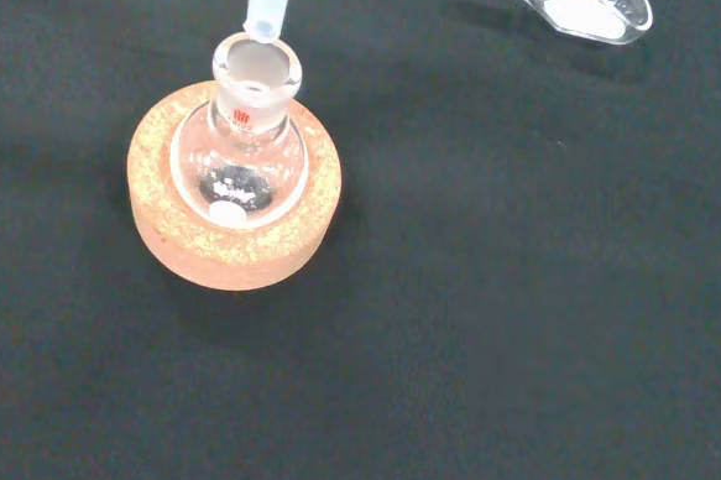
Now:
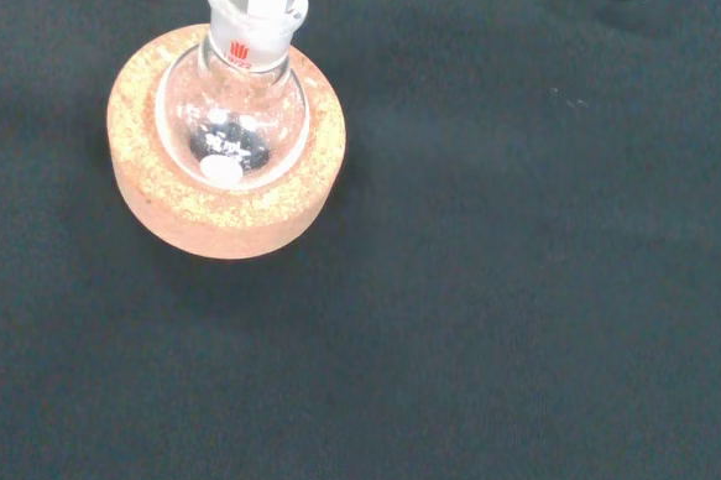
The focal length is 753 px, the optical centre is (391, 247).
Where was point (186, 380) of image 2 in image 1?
[196, 401]
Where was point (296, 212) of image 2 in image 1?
[296, 247]
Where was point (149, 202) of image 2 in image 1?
[164, 240]
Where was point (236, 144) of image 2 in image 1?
[241, 191]
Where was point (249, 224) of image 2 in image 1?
[253, 259]
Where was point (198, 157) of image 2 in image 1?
[208, 201]
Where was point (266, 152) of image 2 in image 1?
[269, 194]
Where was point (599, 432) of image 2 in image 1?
[577, 449]
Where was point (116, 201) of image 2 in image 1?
[135, 239]
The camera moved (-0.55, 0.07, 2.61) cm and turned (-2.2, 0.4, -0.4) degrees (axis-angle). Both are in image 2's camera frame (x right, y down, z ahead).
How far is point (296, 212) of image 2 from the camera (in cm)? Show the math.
In image 1: (296, 247)
Lens distortion: small
Corrected for the turn = (296, 247) rotated by (2.2, -0.4, 0.4) degrees = (291, 217)
Parallax in x = 291 - 296 = -5 px, too small to triangulate
Estimated depth ~ 25.4 cm
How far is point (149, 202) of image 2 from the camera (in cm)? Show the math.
In image 1: (164, 240)
Lens distortion: small
Corrected for the turn = (164, 240) rotated by (2.2, -0.4, 0.4) degrees = (158, 209)
Parallax in x = 158 - 149 = 9 px, too small to triangulate
Estimated depth ~ 24.3 cm
